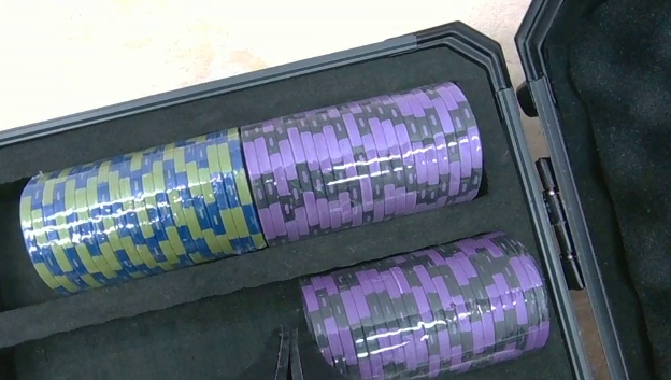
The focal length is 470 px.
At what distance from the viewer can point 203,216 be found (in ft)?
0.430

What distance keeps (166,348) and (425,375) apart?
8.9cm

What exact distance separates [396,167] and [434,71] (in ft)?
0.137

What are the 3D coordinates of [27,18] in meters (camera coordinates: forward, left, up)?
(0.202, 0.138, 0.077)

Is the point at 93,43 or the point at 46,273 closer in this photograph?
the point at 46,273

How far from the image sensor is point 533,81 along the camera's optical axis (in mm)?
156

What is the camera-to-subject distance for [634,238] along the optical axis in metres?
0.155

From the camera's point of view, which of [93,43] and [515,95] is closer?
[515,95]

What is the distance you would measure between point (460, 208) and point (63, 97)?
0.172 metres

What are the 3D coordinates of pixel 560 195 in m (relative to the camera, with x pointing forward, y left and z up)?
(0.153, -0.071, -0.002)

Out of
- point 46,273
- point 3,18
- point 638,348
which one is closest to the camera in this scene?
point 46,273

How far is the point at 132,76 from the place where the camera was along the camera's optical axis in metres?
0.202

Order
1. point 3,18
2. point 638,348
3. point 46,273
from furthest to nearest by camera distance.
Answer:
point 3,18, point 638,348, point 46,273

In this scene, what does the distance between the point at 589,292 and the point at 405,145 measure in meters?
0.074

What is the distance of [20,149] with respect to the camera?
14.4cm

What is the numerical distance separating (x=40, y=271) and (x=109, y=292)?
0.021 metres

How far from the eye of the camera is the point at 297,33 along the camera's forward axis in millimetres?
211

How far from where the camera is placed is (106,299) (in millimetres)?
139

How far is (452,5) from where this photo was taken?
0.219 m

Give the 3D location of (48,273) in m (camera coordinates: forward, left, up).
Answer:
(0.128, 0.084, -0.024)

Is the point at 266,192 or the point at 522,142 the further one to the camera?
the point at 522,142

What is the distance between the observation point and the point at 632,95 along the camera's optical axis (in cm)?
15.4

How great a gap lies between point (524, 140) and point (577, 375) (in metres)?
0.076
